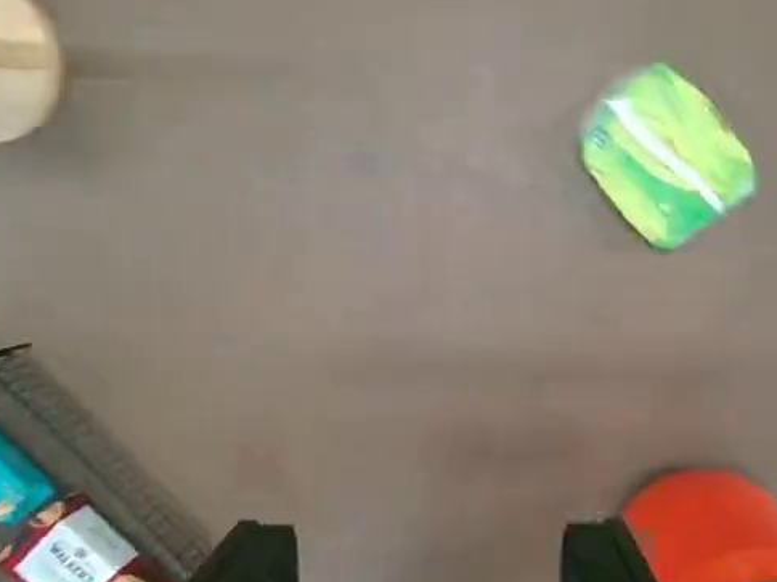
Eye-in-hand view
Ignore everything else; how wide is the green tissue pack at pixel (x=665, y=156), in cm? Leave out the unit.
11.5
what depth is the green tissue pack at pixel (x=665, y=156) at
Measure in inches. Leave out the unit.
20.3
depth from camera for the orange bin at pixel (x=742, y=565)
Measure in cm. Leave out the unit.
43.8
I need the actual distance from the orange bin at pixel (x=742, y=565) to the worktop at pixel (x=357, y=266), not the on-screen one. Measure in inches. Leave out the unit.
16.2
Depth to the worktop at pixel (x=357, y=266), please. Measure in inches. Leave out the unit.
23.4
